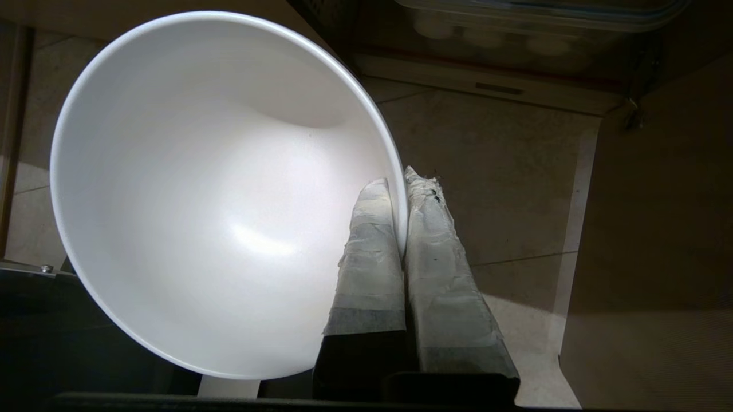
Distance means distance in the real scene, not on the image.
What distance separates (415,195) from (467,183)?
0.61m

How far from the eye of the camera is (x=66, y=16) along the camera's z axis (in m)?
0.67

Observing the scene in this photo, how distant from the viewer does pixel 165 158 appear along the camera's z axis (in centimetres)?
14.7

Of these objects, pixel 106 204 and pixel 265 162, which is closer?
pixel 106 204

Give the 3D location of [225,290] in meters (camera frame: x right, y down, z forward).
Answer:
(-0.058, 0.035, 0.152)

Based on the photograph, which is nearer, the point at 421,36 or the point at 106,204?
the point at 106,204

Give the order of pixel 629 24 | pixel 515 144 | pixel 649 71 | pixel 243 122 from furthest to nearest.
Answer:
pixel 515 144, pixel 649 71, pixel 629 24, pixel 243 122

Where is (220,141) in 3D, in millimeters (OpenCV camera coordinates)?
(-62, -27, 157)

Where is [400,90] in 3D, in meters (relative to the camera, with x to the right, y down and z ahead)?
(0.064, -0.224, 0.716)

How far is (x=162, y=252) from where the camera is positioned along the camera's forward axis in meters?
0.15

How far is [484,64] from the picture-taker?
1.894ft

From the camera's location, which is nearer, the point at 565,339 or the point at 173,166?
the point at 173,166

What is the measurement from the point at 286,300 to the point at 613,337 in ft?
1.50

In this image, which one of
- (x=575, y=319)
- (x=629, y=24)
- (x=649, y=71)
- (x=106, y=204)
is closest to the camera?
(x=106, y=204)

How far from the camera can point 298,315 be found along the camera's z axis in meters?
0.14

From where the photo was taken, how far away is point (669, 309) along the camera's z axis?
0.34 m

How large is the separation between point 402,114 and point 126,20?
49.1cm

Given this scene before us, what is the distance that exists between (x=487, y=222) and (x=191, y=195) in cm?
60.7

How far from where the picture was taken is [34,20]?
0.78 metres

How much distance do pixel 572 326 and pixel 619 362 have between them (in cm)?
17.2

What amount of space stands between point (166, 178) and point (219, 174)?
0.068 feet

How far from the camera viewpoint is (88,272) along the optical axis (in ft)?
0.41

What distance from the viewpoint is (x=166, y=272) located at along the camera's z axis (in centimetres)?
14.5
